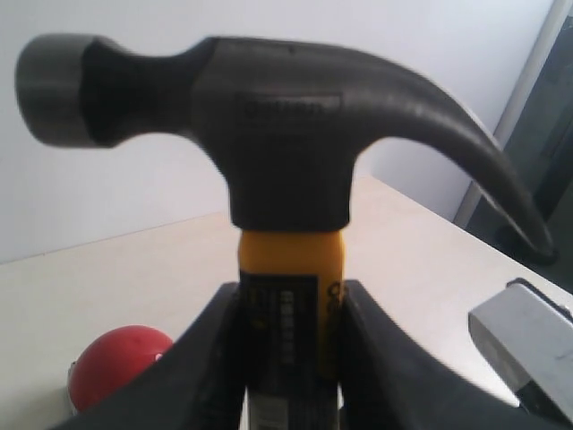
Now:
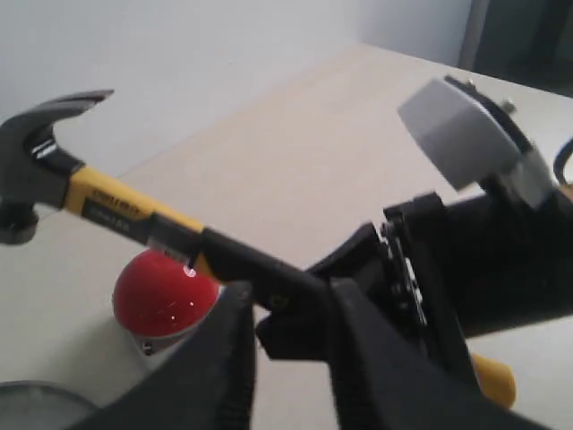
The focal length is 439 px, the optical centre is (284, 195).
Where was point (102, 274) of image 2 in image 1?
[63, 335]
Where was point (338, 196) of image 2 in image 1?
hidden
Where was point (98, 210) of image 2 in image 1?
moved
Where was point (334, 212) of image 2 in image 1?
hidden
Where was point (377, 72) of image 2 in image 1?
[382, 207]
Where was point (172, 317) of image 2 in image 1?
hidden
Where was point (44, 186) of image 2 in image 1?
moved
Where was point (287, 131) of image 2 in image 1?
hidden
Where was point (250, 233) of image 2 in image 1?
hidden
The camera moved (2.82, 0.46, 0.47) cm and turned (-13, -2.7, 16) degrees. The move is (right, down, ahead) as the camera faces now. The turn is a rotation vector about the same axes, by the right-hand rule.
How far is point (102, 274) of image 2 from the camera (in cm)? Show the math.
Same point in image 1: (63, 335)
Lens distortion: small
Corrected for the turn = (63, 335) rotated by (13, 2.7, -16) degrees = (130, 278)
Disparity in x = 130 − 102 = 28 px
Pixels from centre = 130 − 284 = -154 px
Depth = (focal length × move right − pixels from centre × move ahead) / disparity = (439 × 2.82 − (-154) × 0.47) / 28 = (1237.98 − (-72.38)) / 28 = 1310.36 / 28 = 46.8 cm
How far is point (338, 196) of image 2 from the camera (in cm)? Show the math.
Same point in image 1: hidden, so can't triangulate
Depth by eye ≈ 54.5 cm
